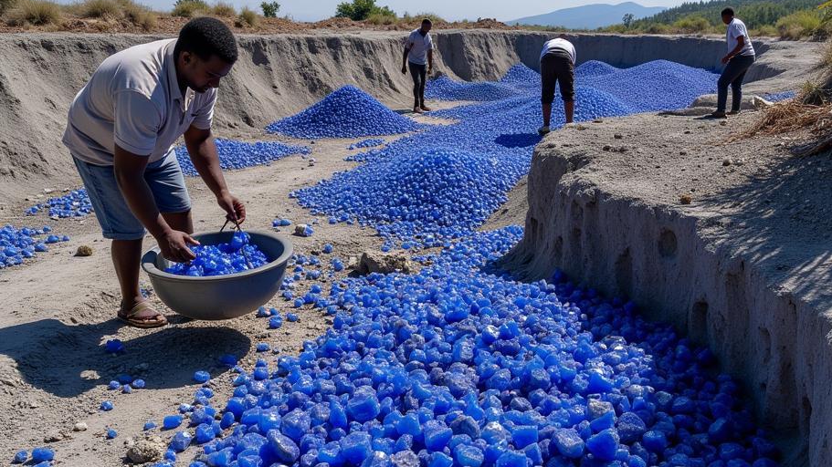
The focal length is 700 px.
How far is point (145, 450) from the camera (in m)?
3.072
